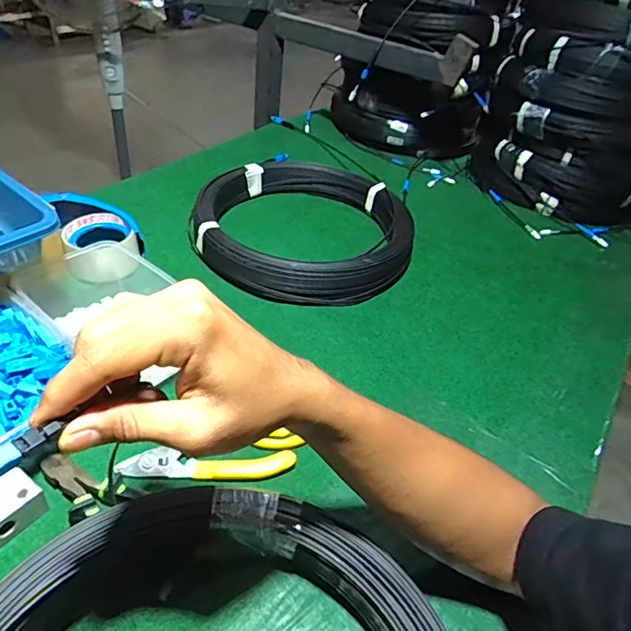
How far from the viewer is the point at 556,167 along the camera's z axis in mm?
812

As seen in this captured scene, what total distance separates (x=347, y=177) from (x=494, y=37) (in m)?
0.36

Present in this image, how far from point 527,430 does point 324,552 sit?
0.27 metres

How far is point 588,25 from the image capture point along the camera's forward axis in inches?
28.14

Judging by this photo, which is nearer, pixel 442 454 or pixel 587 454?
pixel 442 454

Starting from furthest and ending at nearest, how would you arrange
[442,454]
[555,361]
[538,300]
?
[538,300] → [555,361] → [442,454]

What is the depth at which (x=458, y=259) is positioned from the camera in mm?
726

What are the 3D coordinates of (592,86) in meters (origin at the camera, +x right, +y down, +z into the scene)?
(0.398, -0.329, 0.724)

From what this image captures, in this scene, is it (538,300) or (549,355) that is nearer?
(549,355)

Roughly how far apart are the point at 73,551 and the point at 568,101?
842mm

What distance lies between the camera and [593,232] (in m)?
0.82

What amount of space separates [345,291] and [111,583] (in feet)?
1.27

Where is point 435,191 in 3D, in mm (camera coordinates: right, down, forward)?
(211, -218, 884)

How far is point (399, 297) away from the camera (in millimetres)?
657

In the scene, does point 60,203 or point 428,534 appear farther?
point 60,203

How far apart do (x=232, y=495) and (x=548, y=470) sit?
0.30m

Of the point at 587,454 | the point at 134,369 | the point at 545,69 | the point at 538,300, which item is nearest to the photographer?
the point at 134,369

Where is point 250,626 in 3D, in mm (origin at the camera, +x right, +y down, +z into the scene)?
(-45, 216, 350)

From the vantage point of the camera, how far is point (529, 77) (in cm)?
77.6

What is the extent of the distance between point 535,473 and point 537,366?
148 mm

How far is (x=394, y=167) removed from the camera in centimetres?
90.6

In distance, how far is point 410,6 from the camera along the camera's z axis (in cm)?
79.7

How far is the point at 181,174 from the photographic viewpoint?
0.83 m
